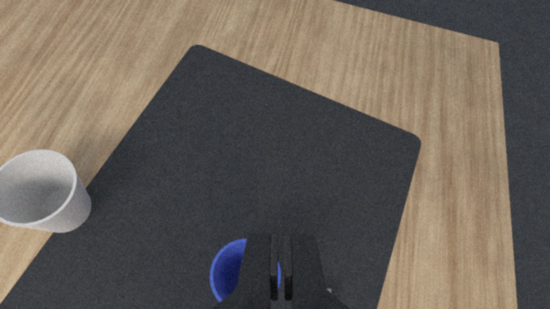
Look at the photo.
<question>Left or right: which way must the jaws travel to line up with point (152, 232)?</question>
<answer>left</answer>
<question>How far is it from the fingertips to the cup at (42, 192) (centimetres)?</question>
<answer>44.4</answer>
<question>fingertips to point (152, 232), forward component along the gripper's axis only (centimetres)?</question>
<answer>22.0</answer>
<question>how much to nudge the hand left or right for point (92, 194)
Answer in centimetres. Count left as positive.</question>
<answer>+25.0</answer>
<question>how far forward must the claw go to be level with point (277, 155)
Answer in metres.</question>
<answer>0.336</answer>
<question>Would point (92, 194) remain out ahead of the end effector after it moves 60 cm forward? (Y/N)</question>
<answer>N</answer>
